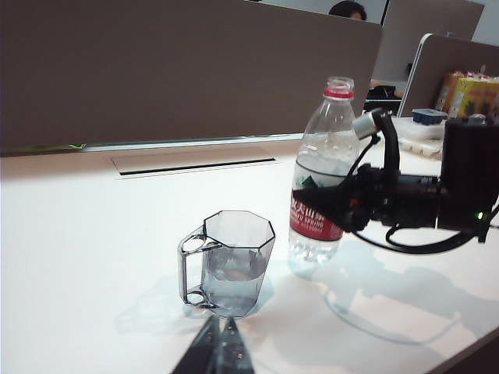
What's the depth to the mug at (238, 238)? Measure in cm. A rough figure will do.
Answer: Close to 42 cm.
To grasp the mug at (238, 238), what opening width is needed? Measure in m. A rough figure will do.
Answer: 0.10 m or so.
